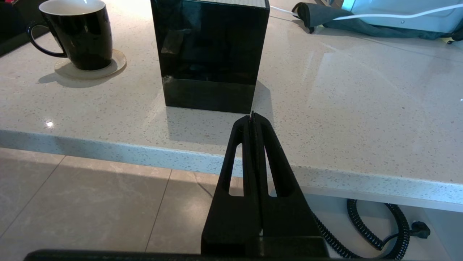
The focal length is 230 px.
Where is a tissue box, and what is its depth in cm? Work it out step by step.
Position in the image: (209, 30)
Opposite edges: (158, 56), (260, 56)
Apparent size = 260 − 158 = 102 px
True size ≈ 12.4 cm
Depth = focal length × true size / apparent size = 230 × 12.4 / 102 = 28.0 cm
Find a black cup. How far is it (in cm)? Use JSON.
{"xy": [76, 18], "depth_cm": 33.8}
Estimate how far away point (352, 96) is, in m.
0.425
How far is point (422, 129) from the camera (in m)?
0.374
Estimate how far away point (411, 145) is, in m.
0.344
